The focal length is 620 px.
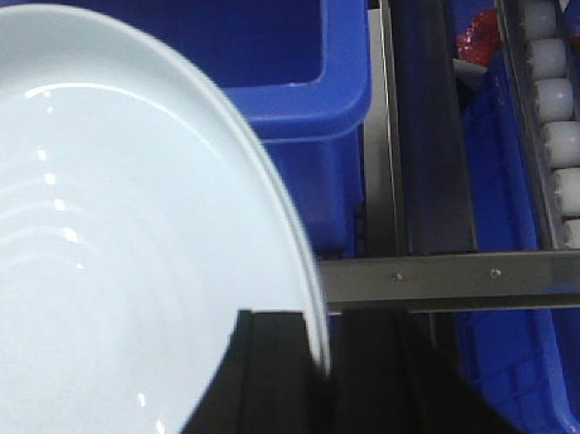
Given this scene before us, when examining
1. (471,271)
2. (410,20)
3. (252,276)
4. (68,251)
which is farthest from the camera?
(410,20)

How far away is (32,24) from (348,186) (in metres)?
0.211

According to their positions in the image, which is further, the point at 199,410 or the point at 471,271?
the point at 471,271

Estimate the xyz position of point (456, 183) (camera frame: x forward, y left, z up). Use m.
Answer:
(0.372, -0.101, 0.020)

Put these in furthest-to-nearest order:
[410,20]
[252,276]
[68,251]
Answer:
[410,20]
[68,251]
[252,276]

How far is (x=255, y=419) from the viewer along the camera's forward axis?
0.085 m

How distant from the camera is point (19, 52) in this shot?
0.508 ft

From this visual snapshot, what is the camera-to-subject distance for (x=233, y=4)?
48.0 cm

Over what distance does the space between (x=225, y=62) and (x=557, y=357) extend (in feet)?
1.313

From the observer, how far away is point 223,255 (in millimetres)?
139

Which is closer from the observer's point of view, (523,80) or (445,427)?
(445,427)

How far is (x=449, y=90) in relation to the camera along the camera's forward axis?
1.321 ft

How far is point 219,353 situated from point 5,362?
5.9 centimetres

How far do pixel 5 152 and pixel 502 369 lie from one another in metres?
0.606

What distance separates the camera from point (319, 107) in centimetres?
22.8

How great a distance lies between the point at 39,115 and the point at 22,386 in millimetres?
68

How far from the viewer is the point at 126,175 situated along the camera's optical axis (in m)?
0.151

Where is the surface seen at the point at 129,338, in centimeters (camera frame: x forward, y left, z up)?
(14.8, 3.7, -2.8)

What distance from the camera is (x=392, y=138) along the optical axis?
406mm

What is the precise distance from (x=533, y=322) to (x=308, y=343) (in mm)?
552

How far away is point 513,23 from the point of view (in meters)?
0.463

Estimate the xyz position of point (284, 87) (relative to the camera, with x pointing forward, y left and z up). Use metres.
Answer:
(0.234, 0.002, 0.049)
